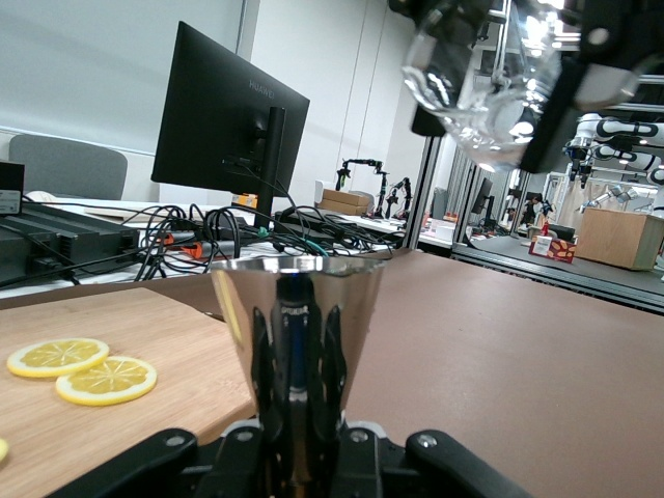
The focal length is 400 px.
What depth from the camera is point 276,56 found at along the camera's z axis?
3164mm

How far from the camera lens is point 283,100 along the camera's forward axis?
1135mm

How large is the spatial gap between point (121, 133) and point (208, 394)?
2.484m

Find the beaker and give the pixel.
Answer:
(488, 78)

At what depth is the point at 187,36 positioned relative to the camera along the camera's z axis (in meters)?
0.782

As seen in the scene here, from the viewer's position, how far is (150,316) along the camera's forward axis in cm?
38.8

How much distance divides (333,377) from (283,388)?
13 millimetres

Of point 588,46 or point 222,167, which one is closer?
point 588,46

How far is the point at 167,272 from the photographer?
2.009 feet

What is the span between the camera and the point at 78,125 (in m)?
2.124

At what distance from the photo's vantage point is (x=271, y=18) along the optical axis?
3015 mm

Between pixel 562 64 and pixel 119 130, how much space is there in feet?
8.451

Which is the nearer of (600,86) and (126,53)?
(600,86)

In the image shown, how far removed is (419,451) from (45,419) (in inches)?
8.64

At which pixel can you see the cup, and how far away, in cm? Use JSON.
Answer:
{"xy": [296, 332], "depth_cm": 9.9}

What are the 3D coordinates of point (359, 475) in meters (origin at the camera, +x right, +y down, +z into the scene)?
(0.005, 0.051, 0.092)

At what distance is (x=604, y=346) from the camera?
0.663 metres

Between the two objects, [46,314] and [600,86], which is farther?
[46,314]

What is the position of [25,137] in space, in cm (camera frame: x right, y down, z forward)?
(-135.0, -50.6, 173.1)
